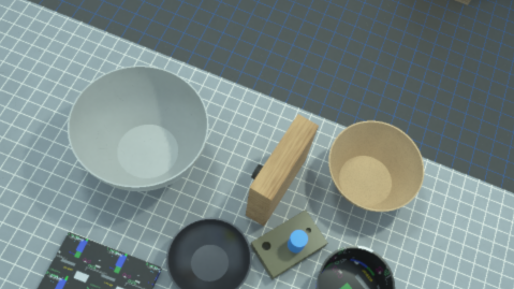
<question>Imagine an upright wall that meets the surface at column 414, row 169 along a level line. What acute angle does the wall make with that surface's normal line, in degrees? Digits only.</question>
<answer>69</answer>
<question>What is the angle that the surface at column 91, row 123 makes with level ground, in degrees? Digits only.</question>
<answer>62</answer>
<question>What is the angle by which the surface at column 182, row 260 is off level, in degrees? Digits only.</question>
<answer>35</answer>
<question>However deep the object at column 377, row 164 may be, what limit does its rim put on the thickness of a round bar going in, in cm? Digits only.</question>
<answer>13.3</answer>
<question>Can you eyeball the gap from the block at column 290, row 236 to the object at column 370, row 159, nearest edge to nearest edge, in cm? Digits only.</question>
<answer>5.3</answer>
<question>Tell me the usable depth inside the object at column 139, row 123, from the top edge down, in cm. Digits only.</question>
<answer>8.2</answer>
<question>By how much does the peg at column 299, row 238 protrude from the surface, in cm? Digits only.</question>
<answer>3.2</answer>
